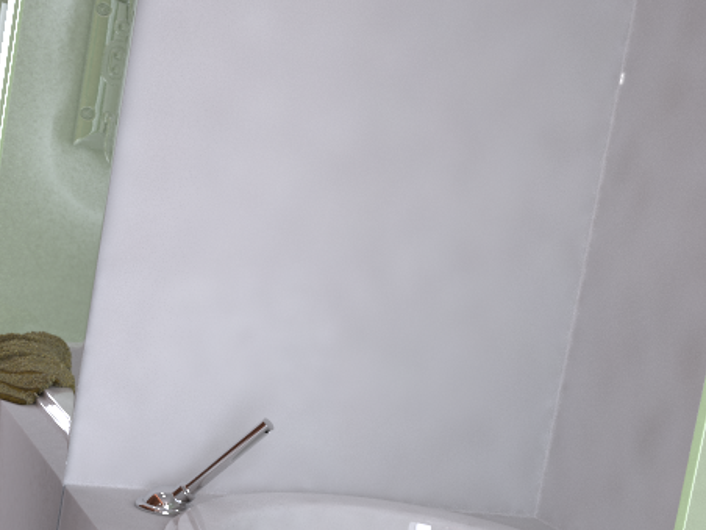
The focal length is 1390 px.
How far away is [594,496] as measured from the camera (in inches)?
112

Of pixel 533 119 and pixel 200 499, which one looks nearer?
pixel 200 499

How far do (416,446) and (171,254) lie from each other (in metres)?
0.67

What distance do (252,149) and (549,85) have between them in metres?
0.66

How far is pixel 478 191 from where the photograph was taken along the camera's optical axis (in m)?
2.89

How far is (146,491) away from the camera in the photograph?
8.78 feet

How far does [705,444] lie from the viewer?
97cm

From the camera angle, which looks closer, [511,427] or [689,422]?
[689,422]

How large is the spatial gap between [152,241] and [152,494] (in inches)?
18.7

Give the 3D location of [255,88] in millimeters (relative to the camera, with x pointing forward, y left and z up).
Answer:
(2682, 184, 334)

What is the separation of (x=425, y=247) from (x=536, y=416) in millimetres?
470

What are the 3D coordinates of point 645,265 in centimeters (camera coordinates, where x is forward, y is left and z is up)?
(280, -60, 0)

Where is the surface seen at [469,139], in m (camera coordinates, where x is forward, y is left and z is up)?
(2.87, -0.24, 0.26)

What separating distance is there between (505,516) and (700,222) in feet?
2.60

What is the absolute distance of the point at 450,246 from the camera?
2.88 metres

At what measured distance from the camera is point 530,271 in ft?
9.70

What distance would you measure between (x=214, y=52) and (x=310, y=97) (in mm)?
206

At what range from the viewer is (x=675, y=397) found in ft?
8.67

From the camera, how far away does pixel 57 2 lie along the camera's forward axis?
2.50 m

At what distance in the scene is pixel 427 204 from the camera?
285cm

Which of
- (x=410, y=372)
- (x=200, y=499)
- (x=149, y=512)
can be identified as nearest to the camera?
(x=149, y=512)

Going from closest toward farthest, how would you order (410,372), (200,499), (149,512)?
(149,512) < (200,499) < (410,372)
